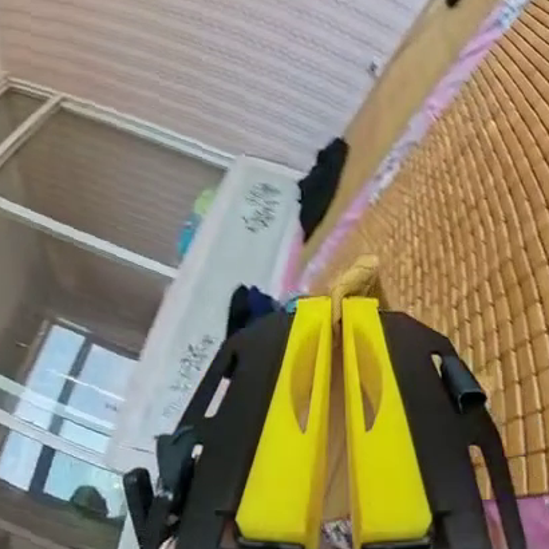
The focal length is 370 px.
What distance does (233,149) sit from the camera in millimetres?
2693

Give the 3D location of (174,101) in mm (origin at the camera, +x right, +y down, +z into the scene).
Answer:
(-721, -1202, 2463)

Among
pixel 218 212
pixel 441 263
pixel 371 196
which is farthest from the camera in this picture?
pixel 218 212

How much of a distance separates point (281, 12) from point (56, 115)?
1851 millimetres

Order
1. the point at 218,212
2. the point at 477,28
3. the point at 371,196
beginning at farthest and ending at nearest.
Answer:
1. the point at 218,212
2. the point at 371,196
3. the point at 477,28

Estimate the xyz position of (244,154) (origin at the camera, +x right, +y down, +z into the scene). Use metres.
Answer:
(-0.236, -0.879, 2.711)

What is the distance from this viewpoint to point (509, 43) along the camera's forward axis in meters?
0.680

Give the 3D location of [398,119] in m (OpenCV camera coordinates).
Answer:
(0.459, -0.603, 1.328)

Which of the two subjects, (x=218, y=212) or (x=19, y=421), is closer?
(x=19, y=421)

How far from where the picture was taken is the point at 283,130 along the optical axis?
249.2 centimetres

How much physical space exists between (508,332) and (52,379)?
2.082 m

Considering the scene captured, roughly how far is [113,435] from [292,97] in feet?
7.148

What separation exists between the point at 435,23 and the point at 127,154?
2.154m

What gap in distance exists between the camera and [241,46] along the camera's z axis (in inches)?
81.90

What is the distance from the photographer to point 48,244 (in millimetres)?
2150

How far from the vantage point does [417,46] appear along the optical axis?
1457mm

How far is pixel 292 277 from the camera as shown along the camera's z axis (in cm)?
216.8

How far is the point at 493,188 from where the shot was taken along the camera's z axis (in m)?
0.598

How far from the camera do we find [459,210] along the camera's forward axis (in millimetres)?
696

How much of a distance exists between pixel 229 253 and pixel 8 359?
138.6 cm

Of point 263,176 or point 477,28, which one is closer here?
point 477,28

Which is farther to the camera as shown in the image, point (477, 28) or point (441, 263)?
point (477, 28)

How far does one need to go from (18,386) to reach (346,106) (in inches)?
97.78
